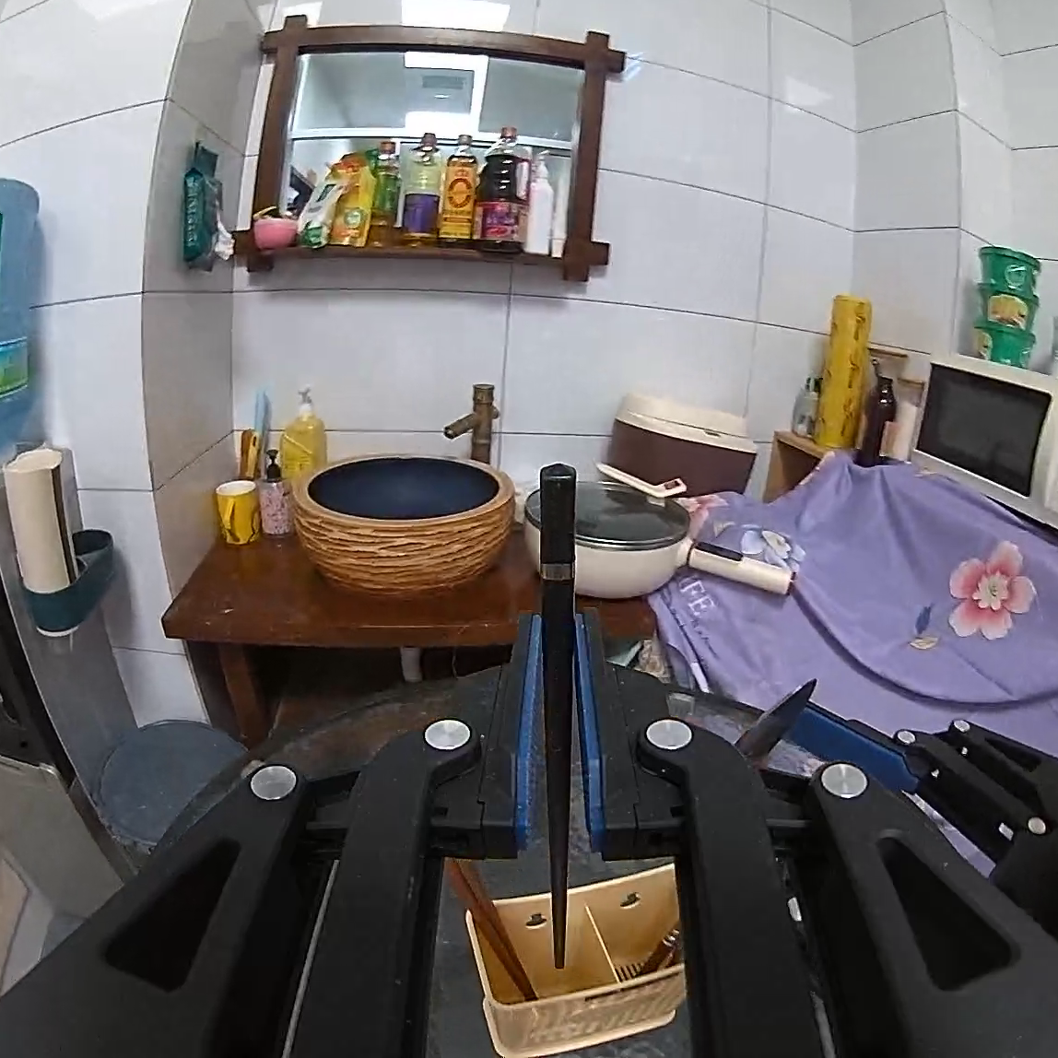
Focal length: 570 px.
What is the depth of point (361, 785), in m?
0.067
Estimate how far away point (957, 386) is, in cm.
90.1
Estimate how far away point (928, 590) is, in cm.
81.6
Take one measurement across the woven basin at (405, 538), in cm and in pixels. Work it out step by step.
Physical size ≈ 35.0 cm
Opposite edges: (294, 524), (512, 529)
Apparent size = √((512 − 294)² + (529 − 524)²) = 218 px
